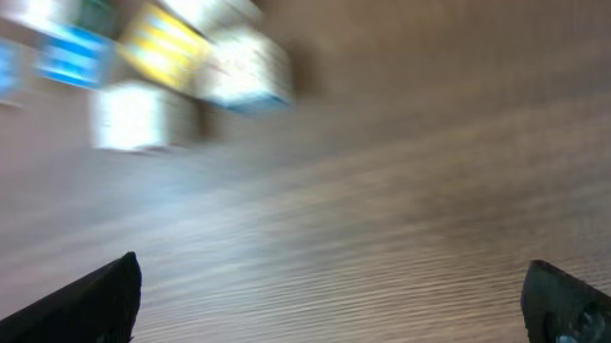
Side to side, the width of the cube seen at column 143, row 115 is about 0.03 m.
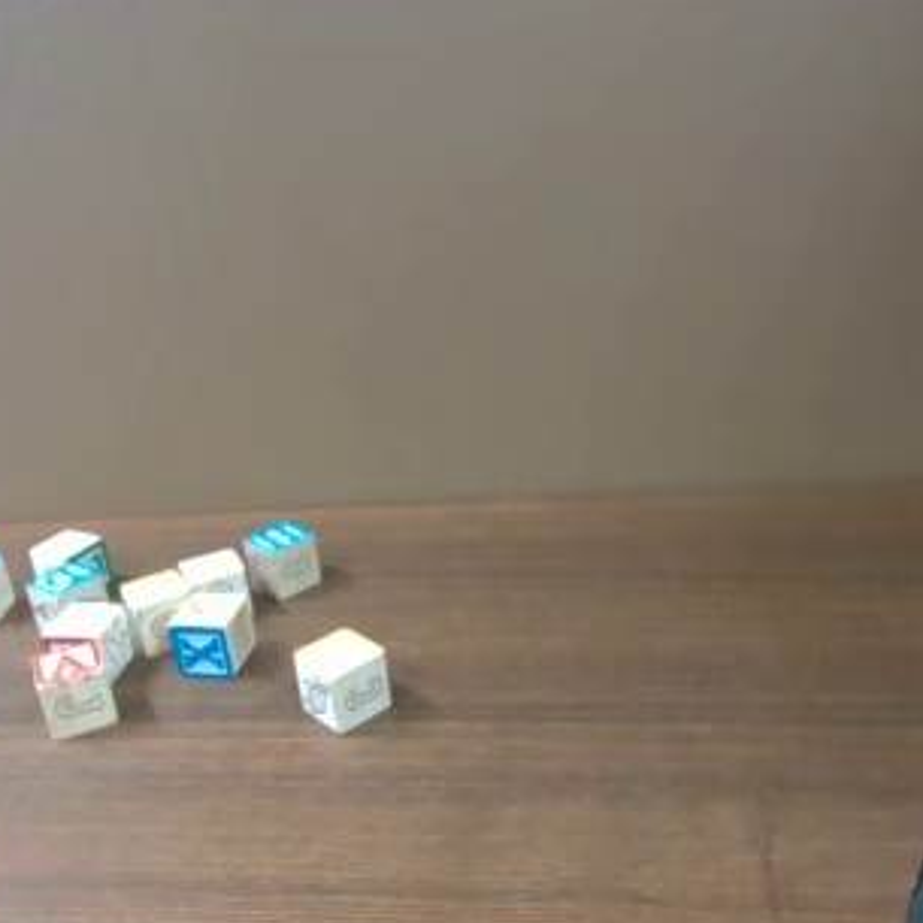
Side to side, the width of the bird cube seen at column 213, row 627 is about 0.04 m.
